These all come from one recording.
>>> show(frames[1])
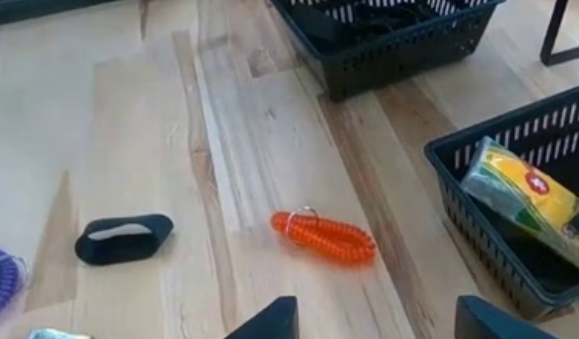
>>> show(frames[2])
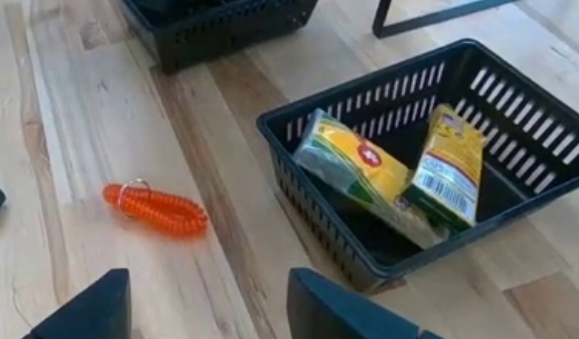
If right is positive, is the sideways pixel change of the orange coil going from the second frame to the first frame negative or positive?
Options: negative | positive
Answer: positive
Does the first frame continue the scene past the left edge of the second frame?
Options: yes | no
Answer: yes
